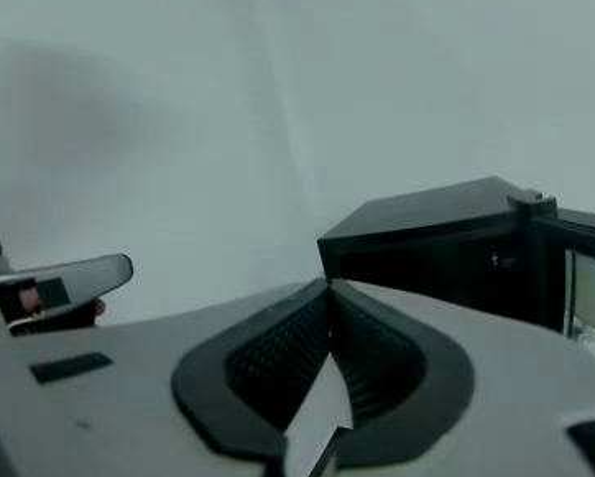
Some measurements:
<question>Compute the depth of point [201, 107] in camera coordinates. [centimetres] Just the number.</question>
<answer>64.3</answer>
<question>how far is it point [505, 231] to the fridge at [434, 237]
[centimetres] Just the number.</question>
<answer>11.1</answer>
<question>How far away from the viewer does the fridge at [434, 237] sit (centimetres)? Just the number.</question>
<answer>37.6</answer>
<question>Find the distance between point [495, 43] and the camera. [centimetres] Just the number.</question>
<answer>41.6</answer>
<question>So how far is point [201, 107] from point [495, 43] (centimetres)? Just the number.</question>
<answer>89.4</answer>
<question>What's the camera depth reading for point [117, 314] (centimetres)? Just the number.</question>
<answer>46.7</answer>
